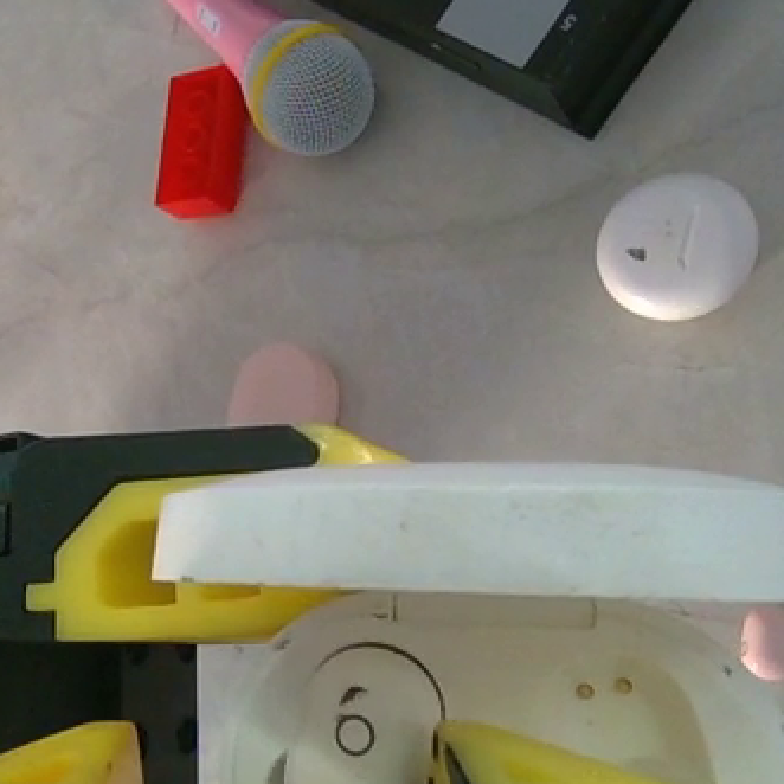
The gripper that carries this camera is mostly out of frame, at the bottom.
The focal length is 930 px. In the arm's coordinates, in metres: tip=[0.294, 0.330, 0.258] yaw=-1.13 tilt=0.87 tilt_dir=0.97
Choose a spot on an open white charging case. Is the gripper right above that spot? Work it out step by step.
Open white charging case: pixel (614, 714)
Where the gripper would land: (318, 765)
Offset right in the picture ~ 0.029 m
Offset up in the picture ~ 0.005 m
Picture right, in the arm's axes = (cos(yaw), sin(yaw)) = (cos(-1.13), sin(-1.13)) = (0.427, -0.904)
Picture up, in the arm's axes = (-sin(yaw), cos(yaw)) = (0.904, 0.427)
Move = offset right * picture right + offset up * picture up = 0.029 * (0.427, -0.904) + 0.005 * (0.904, 0.427) = (0.017, -0.024) m
New position = tip + move = (0.294, 0.330) + (0.017, -0.024) = (0.311, 0.306) m
Distance to move = sqrt(0.017**2 + (-0.024)**2) = 0.029 m
Lined up (within 0.02 m)? 0.029 >= 0.02, so no
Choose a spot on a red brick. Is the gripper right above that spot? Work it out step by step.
Red brick: pixel (200, 145)
Where the gripper would land: (318, 765)
Offset right in the picture ~ -0.168 m
Offset up in the picture ~ 0.237 m
Picture right, in the arm's axes = (cos(yaw), sin(yaw)) = (cos(-1.13), sin(-1.13)) = (0.427, -0.904)
Picture up, in the arm's axes = (-sin(yaw), cos(yaw)) = (0.904, 0.427)
Move = offset right * picture right + offset up * picture up = -0.168 * (0.427, -0.904) + 0.237 * (0.904, 0.427) = (0.143, 0.253) m
New position = tip + move = (0.294, 0.330) + (0.143, 0.253) = (0.437, 0.583) m
Distance to move = sqrt(0.143**2 + 0.253**2) = 0.291 m
Lined up (within 0.02 m)? 0.291 >= 0.02, so no
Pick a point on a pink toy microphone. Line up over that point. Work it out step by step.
Pink toy microphone: pixel (259, 58)
Where the gripper would land: (318, 765)
Offset right in the picture ~ -0.119 m
Offset up in the picture ~ 0.246 m
Picture right, in the arm's axes = (cos(yaw), sin(yaw)) = (cos(-1.13), sin(-1.13)) = (0.427, -0.904)
Picture up, in the arm's axes = (-sin(yaw), cos(yaw)) = (0.904, 0.427)
Move = offset right * picture right + offset up * picture up = -0.119 * (0.427, -0.904) + 0.246 * (0.904, 0.427) = (0.172, 0.213) m
New position = tip + move = (0.294, 0.330) + (0.172, 0.213) = (0.466, 0.543) m
Distance to move = sqrt(0.172**2 + 0.213**2) = 0.274 m
Lined up already (within 0.02 m)? 0.274 >= 0.02, so no
